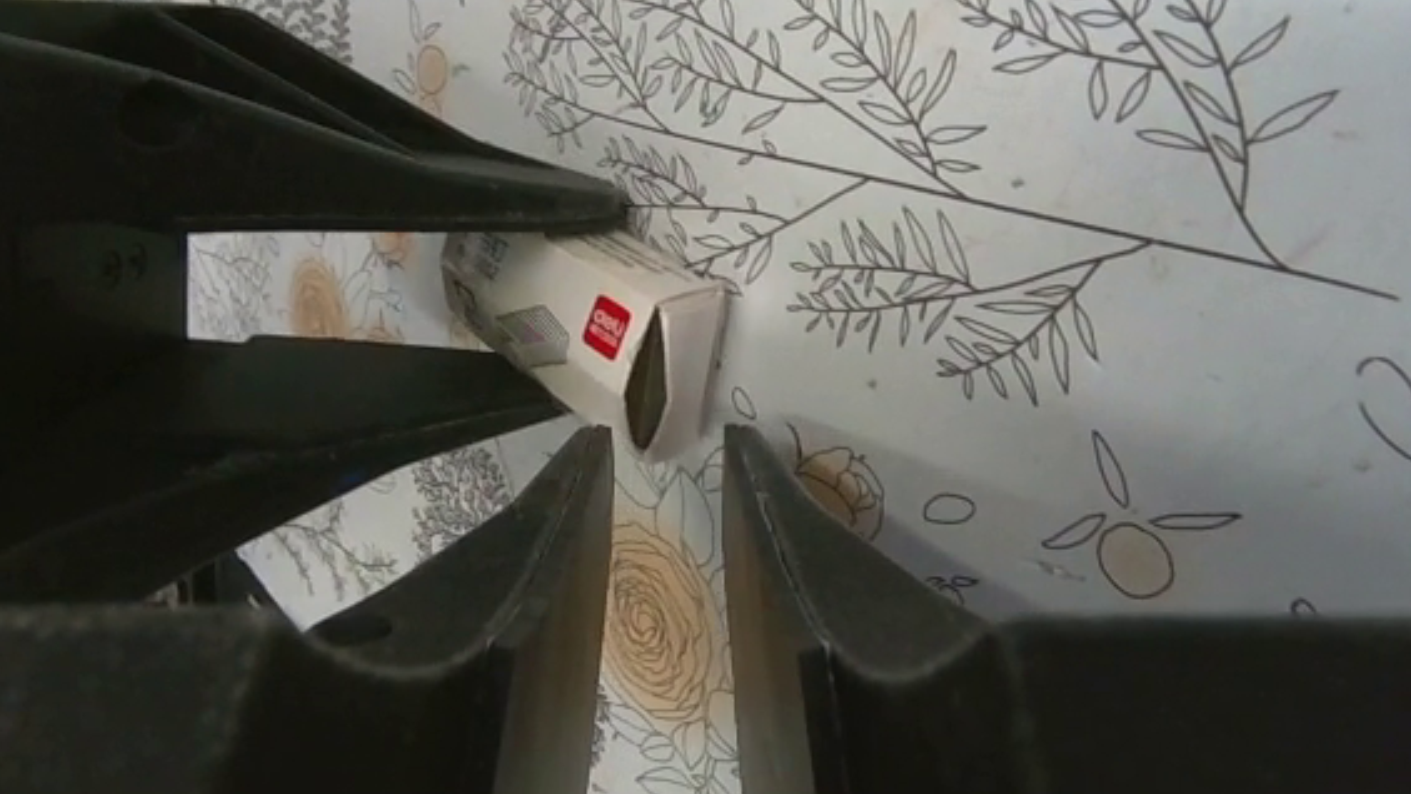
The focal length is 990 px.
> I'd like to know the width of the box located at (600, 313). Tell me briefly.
roughly 1.2 inches
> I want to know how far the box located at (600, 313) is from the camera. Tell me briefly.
6.2 inches or so.
